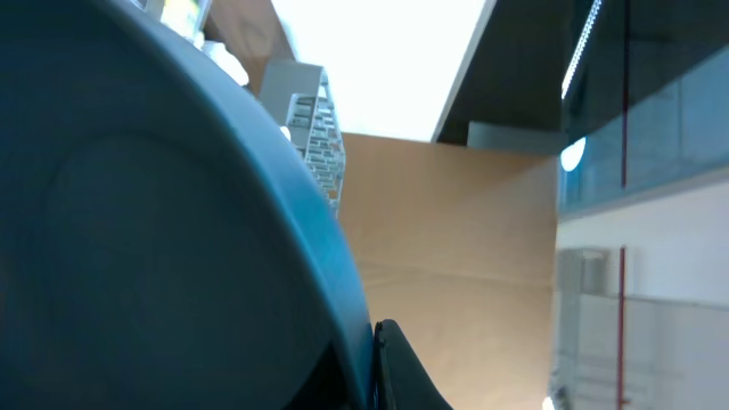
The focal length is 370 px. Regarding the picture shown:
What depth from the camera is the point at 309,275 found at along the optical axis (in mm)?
62

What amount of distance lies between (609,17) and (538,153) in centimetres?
239.6

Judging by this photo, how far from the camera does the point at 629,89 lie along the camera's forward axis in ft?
9.245

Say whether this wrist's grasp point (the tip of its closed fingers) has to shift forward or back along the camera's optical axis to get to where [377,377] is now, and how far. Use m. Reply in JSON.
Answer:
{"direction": "back", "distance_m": 0.020}

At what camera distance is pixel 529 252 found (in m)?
1.152

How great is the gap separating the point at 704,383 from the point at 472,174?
102.46 inches

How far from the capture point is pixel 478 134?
3.970 feet

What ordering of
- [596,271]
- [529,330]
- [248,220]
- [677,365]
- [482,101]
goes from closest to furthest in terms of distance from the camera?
[248,220] < [482,101] < [529,330] < [677,365] < [596,271]

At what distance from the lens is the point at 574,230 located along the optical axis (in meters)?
3.385

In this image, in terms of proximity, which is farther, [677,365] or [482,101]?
[677,365]

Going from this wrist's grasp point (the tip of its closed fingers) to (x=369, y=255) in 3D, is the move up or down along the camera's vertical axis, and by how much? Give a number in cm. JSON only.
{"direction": "down", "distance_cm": 12.4}

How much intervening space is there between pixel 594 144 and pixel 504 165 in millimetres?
2540

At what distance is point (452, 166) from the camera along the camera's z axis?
1209 mm

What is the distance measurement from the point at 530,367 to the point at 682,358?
233.2cm

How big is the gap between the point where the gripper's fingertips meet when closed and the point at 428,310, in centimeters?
109.9

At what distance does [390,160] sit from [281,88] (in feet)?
2.052

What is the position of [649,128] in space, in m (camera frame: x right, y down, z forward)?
(2.106, -0.580, 2.728)

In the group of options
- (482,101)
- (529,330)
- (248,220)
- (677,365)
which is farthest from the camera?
(677,365)

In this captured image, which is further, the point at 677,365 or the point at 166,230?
the point at 677,365

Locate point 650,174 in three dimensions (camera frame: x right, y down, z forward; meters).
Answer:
(2.119, -0.233, 2.734)

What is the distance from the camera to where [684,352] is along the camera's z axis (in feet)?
8.394

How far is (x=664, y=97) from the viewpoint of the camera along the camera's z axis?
8.606ft

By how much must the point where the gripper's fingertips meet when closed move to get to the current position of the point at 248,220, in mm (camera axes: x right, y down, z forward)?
(-34, -29, 13)

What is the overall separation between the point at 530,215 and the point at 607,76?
257.7cm

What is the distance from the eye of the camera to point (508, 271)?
45.17 inches

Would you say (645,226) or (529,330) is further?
(645,226)

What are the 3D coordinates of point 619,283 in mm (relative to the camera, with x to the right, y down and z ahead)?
(2074, 635, 3018)
